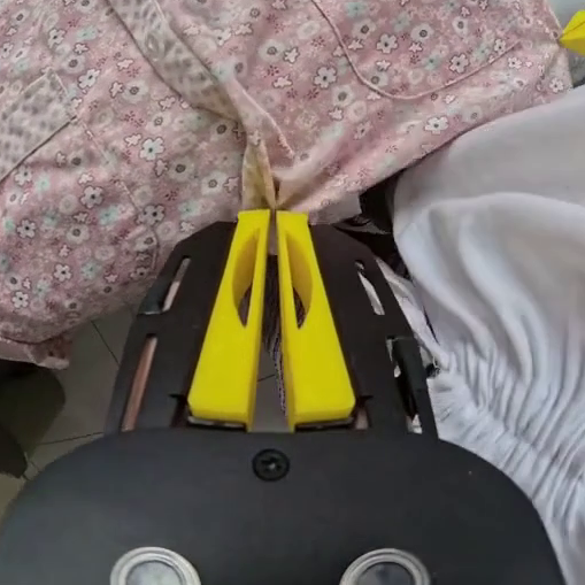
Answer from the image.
The depth at pixel [352, 17] is 123 millimeters.
From the viewpoint of this photo, pixel [529, 45] is 136 millimeters away.
Along the camera's viewing axis, pixel [330, 51] is 129 millimeters out.
The vector from pixel [87, 291] to pixel [92, 146] has a length of 87 millimeters.
In camera coordinates, pixel [303, 69] has a depth of 132 millimeters.
